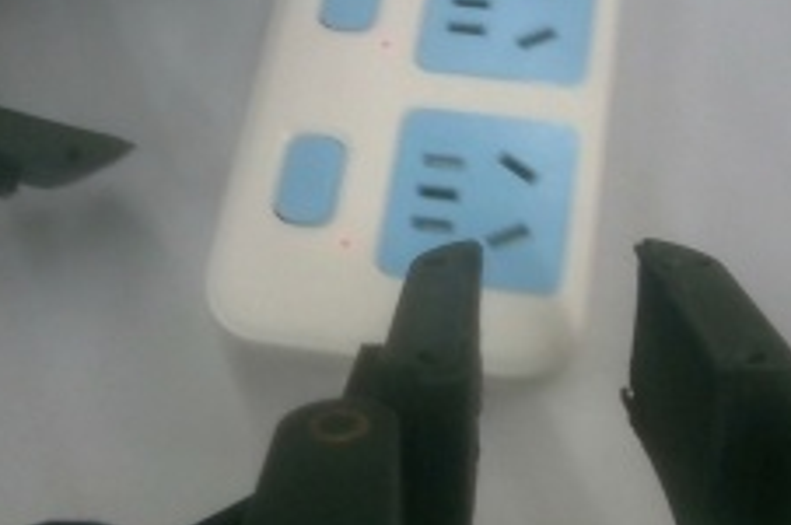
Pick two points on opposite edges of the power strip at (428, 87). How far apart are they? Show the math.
Real size ≈ 7.1 cm
Endpoints: (259, 66), (606, 109)
Size in pixels = √((606 - 259)² + (109 - 66)²) = 350 px
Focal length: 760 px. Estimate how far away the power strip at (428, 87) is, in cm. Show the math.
Depth = focal length × real size / size in pixels = 760 × 7.1 / 350 = 15.4 cm
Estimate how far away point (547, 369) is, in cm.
13.5
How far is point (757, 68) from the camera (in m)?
0.183
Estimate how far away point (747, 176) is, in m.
0.175
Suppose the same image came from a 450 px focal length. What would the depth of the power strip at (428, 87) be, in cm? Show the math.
Depth = focal length × real size / size in pixels = 450 × 7.1 / 350 = 9.1 cm
